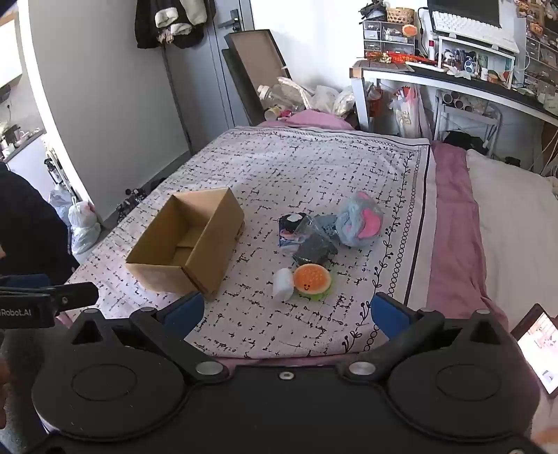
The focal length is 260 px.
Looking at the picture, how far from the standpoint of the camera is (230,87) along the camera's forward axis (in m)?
1.413

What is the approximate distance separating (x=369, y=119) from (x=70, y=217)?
1698 millimetres

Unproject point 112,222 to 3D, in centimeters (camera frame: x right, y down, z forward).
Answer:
(-109.1, -5.3, 136.9)

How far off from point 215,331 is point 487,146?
1.186 metres

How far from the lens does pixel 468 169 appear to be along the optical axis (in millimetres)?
577

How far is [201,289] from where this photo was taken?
1.262 ft

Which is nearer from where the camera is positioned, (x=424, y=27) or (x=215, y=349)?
(x=215, y=349)

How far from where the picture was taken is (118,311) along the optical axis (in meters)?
0.423

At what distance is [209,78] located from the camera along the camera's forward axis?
1419 millimetres

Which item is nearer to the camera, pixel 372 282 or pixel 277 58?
pixel 372 282

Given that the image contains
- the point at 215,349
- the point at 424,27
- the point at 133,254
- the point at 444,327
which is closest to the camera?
the point at 444,327

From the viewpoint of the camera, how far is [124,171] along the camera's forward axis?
4.695 feet

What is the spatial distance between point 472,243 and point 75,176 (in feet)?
5.855

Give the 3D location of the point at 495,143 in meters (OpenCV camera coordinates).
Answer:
(0.920, -0.384, 0.822)

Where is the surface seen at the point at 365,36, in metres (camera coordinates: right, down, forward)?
(0.323, -0.796, 0.813)

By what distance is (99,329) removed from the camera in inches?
2.41

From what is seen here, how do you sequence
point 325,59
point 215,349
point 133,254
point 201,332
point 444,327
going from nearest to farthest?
point 444,327 → point 215,349 → point 201,332 → point 133,254 → point 325,59

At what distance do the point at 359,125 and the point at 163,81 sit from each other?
4.635 feet

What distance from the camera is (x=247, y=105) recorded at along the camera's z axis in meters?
1.027

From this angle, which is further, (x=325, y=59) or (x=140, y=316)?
(x=325, y=59)

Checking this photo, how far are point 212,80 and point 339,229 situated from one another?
1.475m

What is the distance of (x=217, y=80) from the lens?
1408mm

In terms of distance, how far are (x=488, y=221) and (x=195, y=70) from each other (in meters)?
1.757
